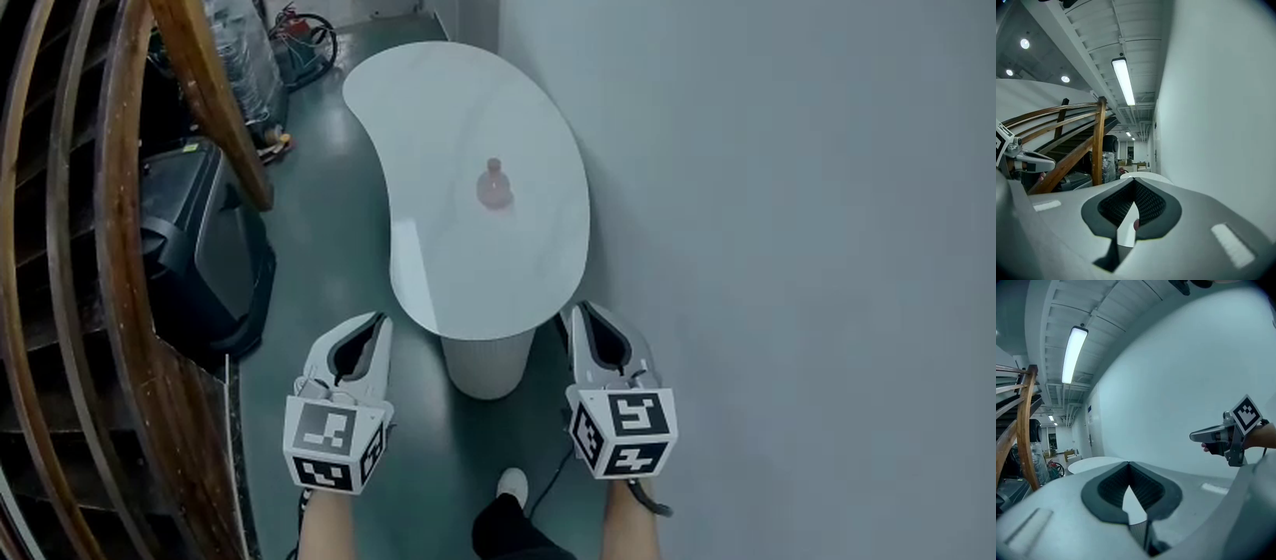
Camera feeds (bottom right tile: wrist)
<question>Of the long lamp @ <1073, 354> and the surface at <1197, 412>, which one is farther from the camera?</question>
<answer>The long lamp @ <1073, 354> lies farther out.</answer>
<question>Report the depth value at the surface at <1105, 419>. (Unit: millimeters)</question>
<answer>I'd estimate 1227 millimeters.</answer>
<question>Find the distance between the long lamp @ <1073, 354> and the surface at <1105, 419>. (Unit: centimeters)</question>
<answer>That's roughly 103.4 centimeters.</answer>
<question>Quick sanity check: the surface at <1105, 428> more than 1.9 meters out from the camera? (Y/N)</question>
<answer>N</answer>
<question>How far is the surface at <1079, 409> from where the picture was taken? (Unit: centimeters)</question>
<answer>About 262.2 centimeters from the camera.</answer>
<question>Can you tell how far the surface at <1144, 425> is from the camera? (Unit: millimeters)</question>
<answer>About 730 millimeters.</answer>
